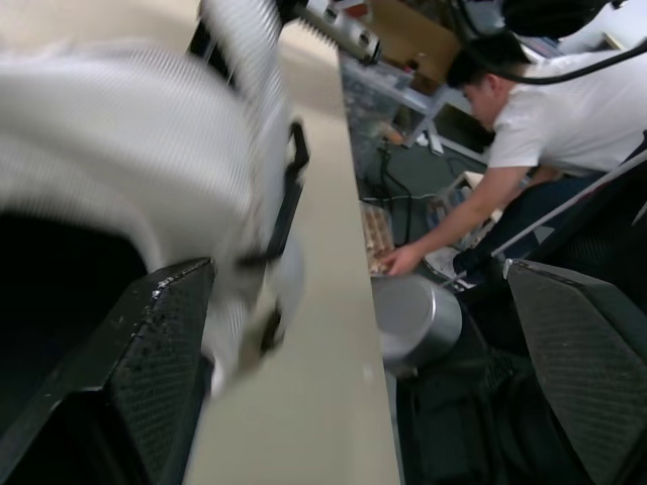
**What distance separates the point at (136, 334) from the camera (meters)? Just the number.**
0.062

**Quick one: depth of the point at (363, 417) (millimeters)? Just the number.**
157

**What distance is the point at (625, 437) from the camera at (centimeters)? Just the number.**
6.2

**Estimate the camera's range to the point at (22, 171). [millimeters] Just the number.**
81

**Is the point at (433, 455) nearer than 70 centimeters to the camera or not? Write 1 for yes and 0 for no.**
1

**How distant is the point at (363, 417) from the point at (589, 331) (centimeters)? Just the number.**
10.7

